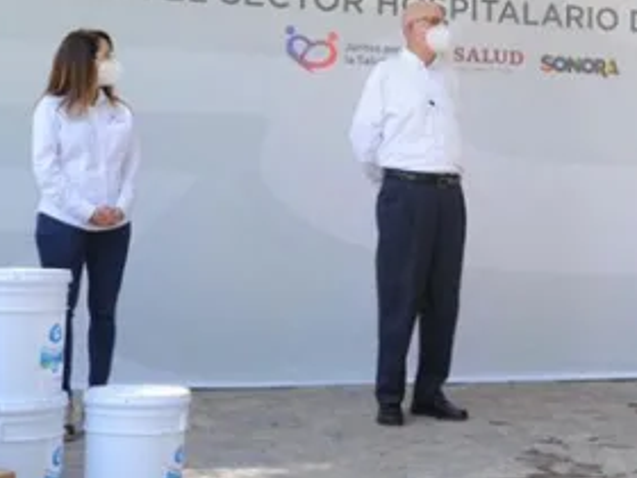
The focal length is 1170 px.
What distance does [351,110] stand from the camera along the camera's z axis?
6.65m

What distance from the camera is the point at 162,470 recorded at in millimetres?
3713

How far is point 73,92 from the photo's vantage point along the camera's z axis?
5047mm

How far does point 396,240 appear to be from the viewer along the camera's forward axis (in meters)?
5.36

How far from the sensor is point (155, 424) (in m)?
3.67

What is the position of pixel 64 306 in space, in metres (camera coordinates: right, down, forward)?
(-0.79, 0.21, 3.86)

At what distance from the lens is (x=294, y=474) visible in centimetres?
442

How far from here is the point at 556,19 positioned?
22.6 feet

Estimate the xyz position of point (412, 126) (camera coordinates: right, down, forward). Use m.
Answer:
(0.44, -0.52, 5.36)

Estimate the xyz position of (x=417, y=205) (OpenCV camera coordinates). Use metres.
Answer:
(0.46, -0.15, 5.33)

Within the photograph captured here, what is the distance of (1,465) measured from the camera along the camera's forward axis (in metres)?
3.69

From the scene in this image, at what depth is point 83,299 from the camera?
251 inches
